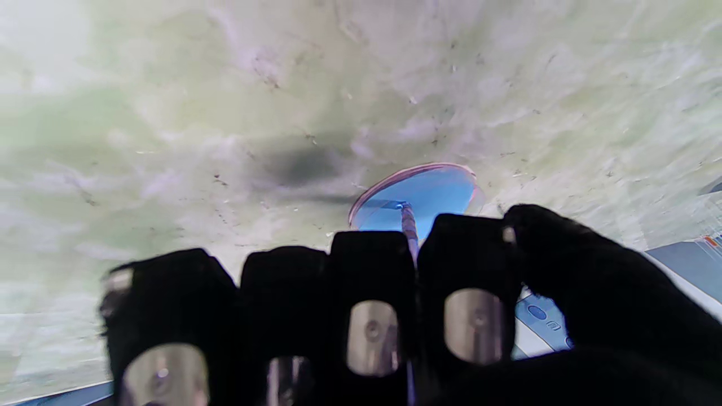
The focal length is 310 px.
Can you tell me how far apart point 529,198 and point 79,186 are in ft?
0.903

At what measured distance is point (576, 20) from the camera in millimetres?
120

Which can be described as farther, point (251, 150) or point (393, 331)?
point (251, 150)

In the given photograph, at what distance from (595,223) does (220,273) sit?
1.330 feet

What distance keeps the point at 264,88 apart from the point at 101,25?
4.6 centimetres

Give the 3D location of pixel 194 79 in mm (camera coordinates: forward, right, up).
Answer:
(101, -54, 41)

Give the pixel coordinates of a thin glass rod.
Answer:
[409,225]

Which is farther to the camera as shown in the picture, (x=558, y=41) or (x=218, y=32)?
(x=558, y=41)

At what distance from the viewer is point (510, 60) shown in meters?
0.129

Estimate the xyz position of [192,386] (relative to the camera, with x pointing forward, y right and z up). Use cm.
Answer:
(6.6, -3.6, -3.9)

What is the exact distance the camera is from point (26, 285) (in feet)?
0.541

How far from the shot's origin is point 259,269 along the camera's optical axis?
86 millimetres

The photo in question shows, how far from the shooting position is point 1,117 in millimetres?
94

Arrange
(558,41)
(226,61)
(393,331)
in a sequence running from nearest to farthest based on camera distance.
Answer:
(393,331) → (226,61) → (558,41)

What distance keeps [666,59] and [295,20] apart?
0.187 m

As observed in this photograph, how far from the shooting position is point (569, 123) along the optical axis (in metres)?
0.176

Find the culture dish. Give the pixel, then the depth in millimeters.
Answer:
(473, 198), 221 millimeters

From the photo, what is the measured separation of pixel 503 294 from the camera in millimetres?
76

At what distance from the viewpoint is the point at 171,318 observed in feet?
0.234
